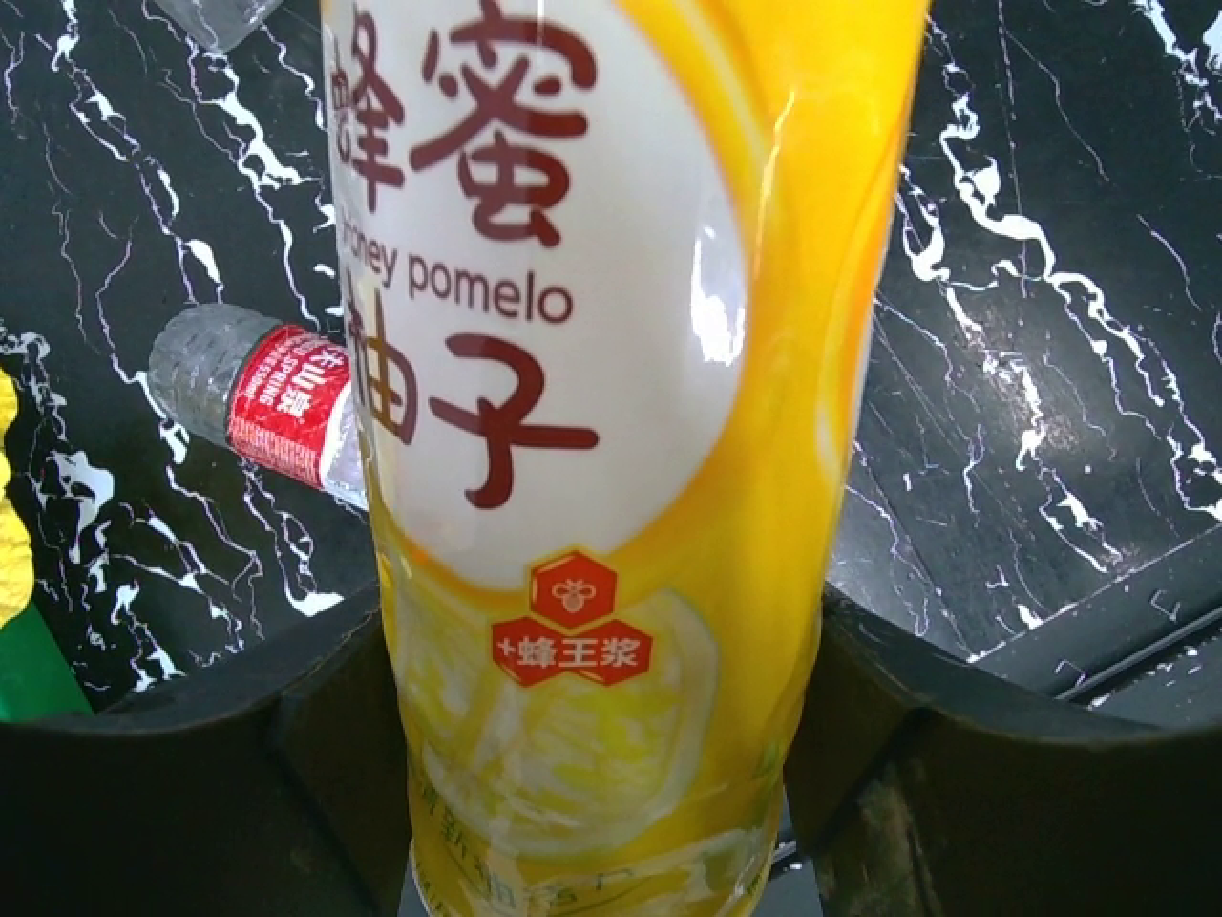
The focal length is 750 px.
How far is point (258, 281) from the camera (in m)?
0.38
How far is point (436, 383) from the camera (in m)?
0.07
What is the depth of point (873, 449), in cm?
36.3
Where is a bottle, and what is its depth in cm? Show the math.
Location: (252, 383)
Opposite edges: (246, 456), (302, 329)
Size in the image = sqrt((302 - 246)^2 + (456 - 329)^2) = 139 px
True size ≈ 6.2 cm
Distance = focal length * true size / size in the image = 750 * 6.2 / 139 = 33.5 cm
